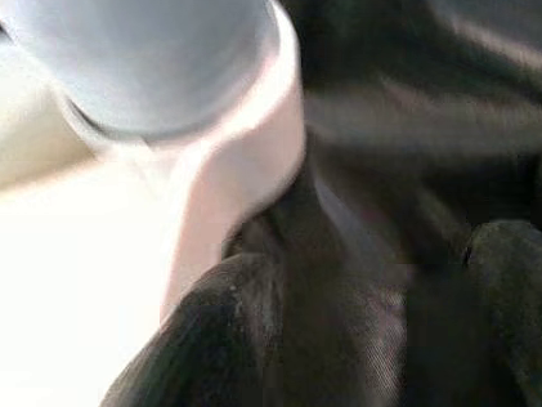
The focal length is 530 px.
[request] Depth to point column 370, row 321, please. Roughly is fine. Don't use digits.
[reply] eleven centimetres
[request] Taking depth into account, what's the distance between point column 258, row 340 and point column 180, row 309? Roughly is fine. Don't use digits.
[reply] two centimetres
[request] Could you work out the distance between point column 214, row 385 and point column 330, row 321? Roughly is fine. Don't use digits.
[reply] five centimetres
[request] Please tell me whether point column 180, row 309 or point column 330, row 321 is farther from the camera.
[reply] point column 330, row 321
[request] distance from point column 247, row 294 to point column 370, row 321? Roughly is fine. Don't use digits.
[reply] four centimetres
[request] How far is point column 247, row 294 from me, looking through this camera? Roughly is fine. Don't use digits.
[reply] nine centimetres
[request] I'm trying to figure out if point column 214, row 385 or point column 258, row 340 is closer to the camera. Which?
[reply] point column 214, row 385
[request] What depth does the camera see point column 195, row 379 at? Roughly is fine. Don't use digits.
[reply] seven centimetres
